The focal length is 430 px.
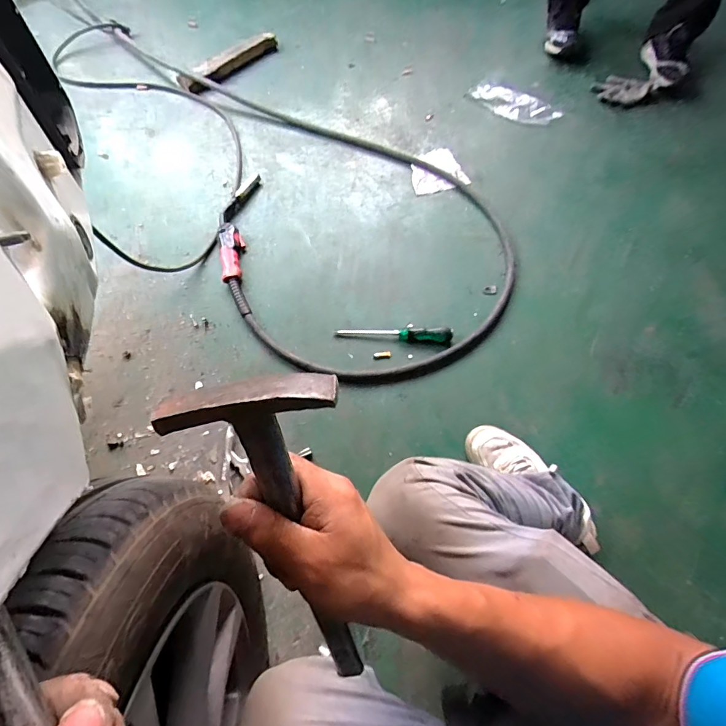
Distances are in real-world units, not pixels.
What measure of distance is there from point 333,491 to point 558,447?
75.8cm

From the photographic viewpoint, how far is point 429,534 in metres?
0.426

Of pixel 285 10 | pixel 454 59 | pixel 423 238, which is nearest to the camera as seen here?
pixel 423 238

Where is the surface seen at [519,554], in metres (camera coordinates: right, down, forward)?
(0.147, 0.179, 0.408)

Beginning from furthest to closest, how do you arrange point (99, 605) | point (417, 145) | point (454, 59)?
point (454, 59) > point (417, 145) > point (99, 605)

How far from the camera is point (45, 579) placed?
0.253 meters

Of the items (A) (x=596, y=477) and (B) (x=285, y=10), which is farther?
(B) (x=285, y=10)

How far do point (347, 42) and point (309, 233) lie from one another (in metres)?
1.009

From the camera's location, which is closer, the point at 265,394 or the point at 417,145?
the point at 265,394

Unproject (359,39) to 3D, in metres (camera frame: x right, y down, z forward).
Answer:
(-0.013, -1.224, 1.646)

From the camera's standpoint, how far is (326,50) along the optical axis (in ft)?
5.214

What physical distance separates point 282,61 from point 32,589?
5.753ft

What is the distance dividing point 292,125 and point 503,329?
92.0 centimetres

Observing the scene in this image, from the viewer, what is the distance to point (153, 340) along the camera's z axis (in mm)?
966

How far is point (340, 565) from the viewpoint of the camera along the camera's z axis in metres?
0.254

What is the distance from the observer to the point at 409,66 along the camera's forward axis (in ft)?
5.075

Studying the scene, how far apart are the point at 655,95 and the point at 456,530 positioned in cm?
192.8

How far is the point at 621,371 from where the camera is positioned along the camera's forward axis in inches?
39.23

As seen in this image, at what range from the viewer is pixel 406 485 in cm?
45.4

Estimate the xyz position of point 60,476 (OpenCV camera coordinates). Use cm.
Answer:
(-13.6, 5.1, 19.6)

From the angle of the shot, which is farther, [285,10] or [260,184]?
[285,10]

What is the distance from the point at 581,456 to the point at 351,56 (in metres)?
1.549

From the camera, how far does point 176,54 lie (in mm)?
1528
